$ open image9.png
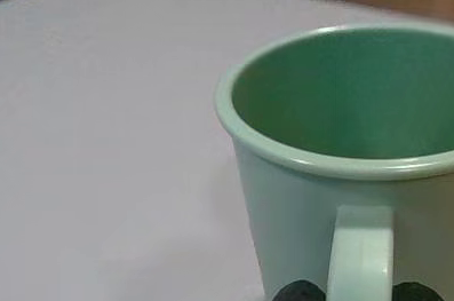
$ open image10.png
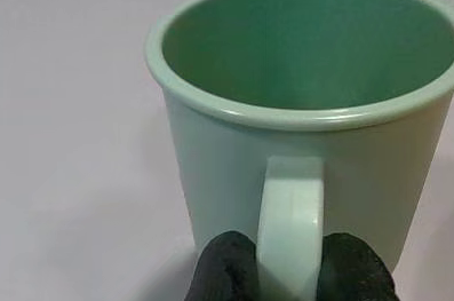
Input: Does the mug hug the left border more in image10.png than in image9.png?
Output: yes
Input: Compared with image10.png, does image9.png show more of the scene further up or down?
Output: up
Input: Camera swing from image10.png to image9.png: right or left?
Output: left
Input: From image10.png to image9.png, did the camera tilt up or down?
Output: up
